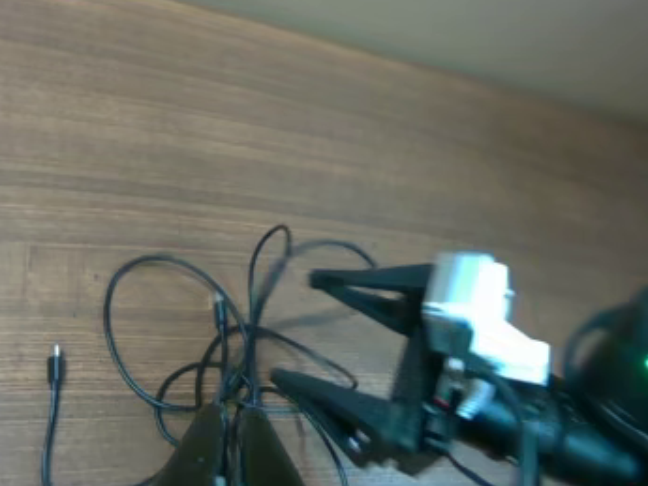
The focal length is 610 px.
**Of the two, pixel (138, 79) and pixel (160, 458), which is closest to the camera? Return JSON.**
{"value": "pixel (160, 458)"}

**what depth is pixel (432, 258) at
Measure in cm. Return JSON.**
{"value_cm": 59.3}

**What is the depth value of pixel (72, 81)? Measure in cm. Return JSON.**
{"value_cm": 47.1}

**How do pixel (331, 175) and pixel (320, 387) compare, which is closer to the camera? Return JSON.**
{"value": "pixel (320, 387)"}

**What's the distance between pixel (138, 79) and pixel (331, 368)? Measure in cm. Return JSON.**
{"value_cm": 29.2}

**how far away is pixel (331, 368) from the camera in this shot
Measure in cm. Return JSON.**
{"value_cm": 48.0}

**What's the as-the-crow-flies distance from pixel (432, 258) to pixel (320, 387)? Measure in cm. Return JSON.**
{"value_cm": 27.8}

